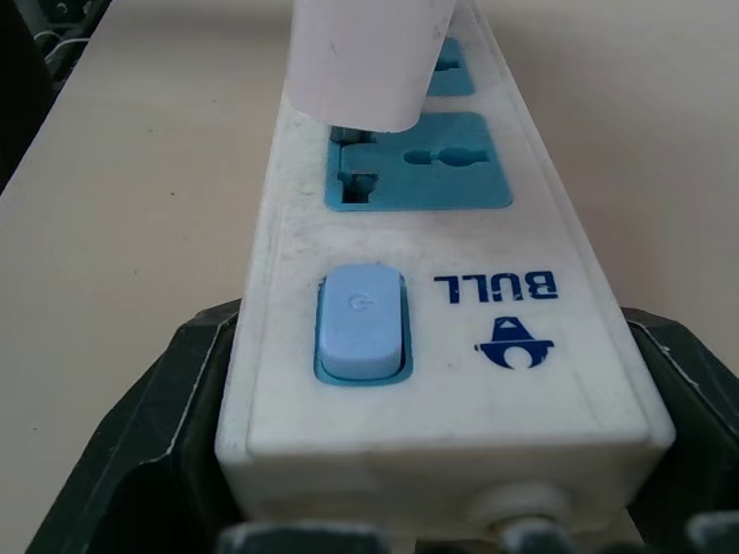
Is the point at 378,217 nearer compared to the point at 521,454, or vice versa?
the point at 521,454

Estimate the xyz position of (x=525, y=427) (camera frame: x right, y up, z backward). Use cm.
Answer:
(1.8, -1.7, -6.1)

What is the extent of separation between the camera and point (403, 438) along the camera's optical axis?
0.061 meters

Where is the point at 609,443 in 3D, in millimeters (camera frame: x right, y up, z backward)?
(28, -19, -61)

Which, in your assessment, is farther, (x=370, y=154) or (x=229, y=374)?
(x=370, y=154)

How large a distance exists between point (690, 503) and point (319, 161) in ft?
0.251

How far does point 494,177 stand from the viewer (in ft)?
0.302

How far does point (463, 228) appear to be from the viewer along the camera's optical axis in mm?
83

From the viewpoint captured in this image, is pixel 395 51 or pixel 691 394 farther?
pixel 395 51

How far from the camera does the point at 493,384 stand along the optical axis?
0.215 ft

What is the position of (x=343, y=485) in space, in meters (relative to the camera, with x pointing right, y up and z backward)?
(-0.003, -0.025, -0.064)

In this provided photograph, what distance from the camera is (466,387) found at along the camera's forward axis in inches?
2.57

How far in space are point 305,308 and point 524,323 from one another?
30 mm

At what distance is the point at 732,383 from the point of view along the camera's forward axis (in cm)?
6.5

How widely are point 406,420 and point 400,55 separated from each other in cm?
6.1

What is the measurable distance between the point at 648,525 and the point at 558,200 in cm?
5.0

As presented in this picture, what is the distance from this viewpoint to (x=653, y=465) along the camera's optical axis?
6.4 centimetres

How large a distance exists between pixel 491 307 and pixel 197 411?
4.0 cm

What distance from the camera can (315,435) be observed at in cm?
6.1

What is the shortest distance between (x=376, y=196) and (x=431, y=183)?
0.40 inches

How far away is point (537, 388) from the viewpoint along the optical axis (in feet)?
0.212
